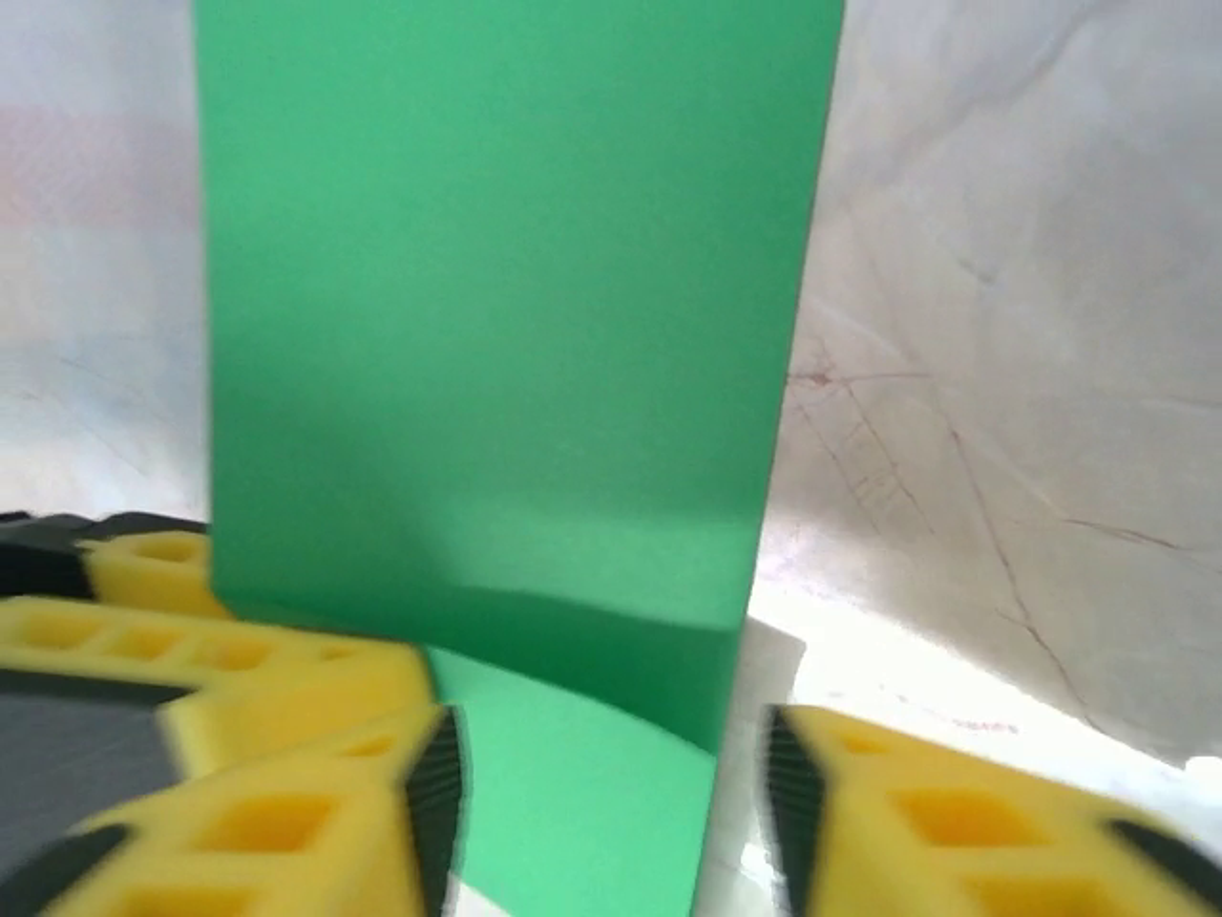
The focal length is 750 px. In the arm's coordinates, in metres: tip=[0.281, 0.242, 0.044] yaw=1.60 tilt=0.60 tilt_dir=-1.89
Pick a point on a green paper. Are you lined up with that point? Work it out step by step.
Green paper: pixel (518, 287)
Spot straight below the gripper: (731, 629)
Error right in the image ≈ -0.035 m
Error up in the image ≈ 0.054 m
Image right, in the arm's axes = (cos(yaw), sin(yaw)) = (cos(1.60), sin(1.60)) = (-0.029, 1.000)
Image up, in the arm's axes = (-sin(yaw), cos(yaw)) = (-1.000, -0.029)
Move = error right × image right + error up × image up = -0.035 × (-0.029, 1.000) + 0.054 × (-1.000, -0.029) = (-0.053, -0.037) m
New position = tip + move = (0.281, 0.242) + (-0.053, -0.037) = (0.228, 0.205) m
Length of the move = √((-0.053)² + (-0.037)²) = 0.065 m
Lined up (within 0.02 m)? 0.065 ≥ 0.02, so no
